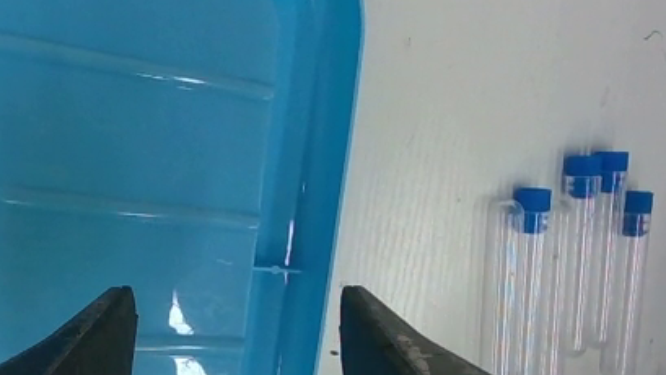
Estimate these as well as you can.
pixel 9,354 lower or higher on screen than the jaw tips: lower
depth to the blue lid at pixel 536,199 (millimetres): 245
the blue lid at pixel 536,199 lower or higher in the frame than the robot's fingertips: higher
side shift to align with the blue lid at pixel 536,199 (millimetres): right 116
